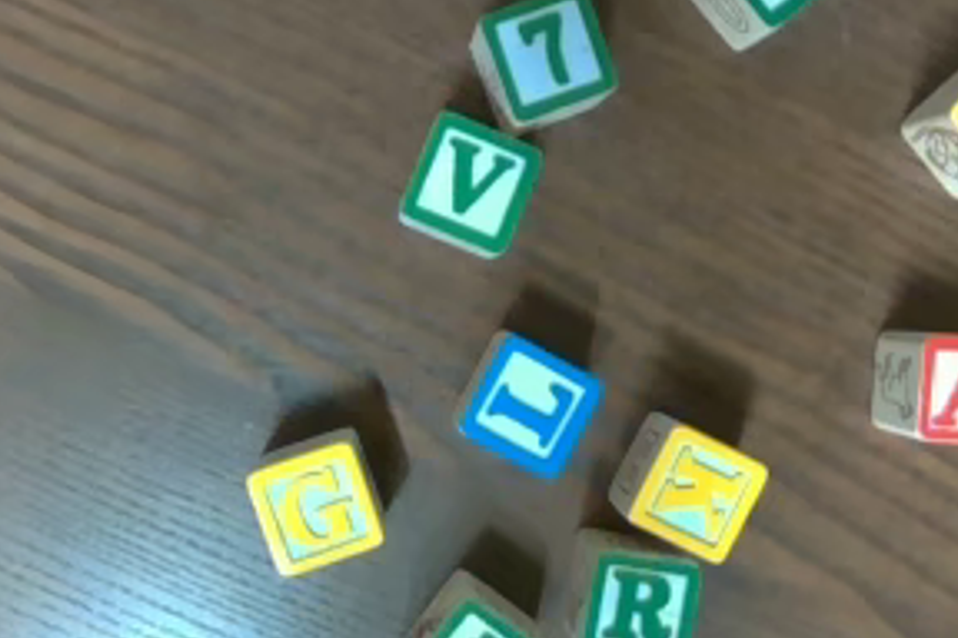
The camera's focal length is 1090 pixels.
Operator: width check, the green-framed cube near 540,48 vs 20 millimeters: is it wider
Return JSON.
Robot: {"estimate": true}
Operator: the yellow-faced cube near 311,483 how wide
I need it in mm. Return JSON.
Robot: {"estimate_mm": 31}
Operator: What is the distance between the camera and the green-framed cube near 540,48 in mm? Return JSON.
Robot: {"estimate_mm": 285}
